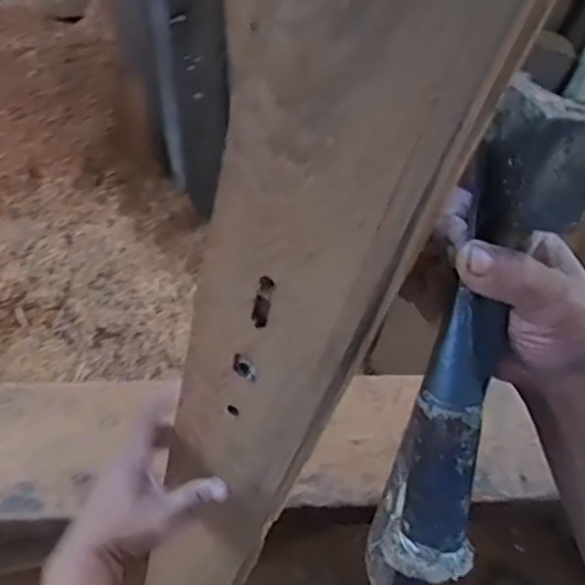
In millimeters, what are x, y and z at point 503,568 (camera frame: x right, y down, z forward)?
(439, 576, 1443)

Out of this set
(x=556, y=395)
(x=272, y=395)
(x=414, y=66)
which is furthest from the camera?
(x=272, y=395)

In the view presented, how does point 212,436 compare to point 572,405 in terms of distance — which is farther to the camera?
point 212,436

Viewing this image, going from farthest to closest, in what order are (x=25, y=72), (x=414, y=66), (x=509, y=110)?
(x=25, y=72), (x=509, y=110), (x=414, y=66)

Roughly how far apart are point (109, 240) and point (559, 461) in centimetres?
94.3

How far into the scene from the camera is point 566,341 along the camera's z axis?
0.36 meters

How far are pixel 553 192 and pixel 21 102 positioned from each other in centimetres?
109.7

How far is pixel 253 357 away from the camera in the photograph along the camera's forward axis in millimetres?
453

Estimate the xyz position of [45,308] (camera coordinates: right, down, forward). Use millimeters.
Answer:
(-454, 29, 1165)

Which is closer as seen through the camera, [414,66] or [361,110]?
[414,66]

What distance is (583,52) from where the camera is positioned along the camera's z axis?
1.11 metres

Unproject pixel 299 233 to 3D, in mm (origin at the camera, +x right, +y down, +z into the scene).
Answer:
(3, -33, 354)

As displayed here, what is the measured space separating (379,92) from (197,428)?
35.9cm

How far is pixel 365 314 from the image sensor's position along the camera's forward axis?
1.214 feet

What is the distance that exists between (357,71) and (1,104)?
1079 millimetres

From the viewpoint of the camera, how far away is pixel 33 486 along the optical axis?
81.0cm

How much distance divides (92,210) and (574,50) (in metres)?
0.91

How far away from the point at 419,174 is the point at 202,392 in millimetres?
281

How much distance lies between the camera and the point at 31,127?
116.5 centimetres

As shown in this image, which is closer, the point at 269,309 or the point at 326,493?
the point at 269,309

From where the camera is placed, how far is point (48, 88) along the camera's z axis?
1164 millimetres

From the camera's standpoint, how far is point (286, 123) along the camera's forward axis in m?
0.31

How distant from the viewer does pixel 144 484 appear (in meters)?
0.54
